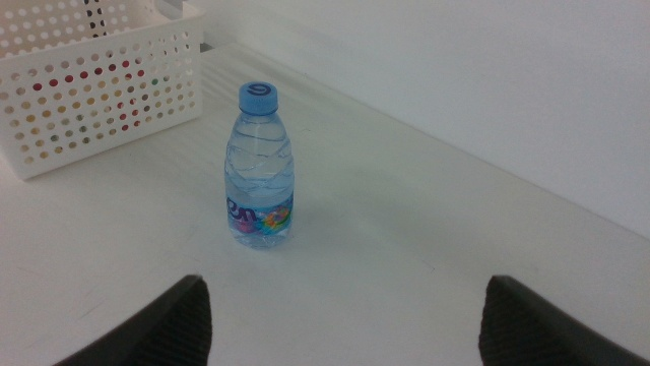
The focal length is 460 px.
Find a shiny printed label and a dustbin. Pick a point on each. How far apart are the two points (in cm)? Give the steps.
Shiny printed label: at (260, 216), depth ≈ 42.3 cm
Dustbin: at (96, 86), depth ≈ 50.3 cm
Offset in the image plane ≈ 23.2 cm
Depth offset = 50.3 − 42.3 = 8.0 cm
Distance = √(offset in the image plane² + depth offset²) = √(23.2² + 8.0²) = 24.5 cm
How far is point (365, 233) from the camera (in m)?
0.490
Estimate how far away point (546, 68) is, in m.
0.505
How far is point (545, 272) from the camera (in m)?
0.466
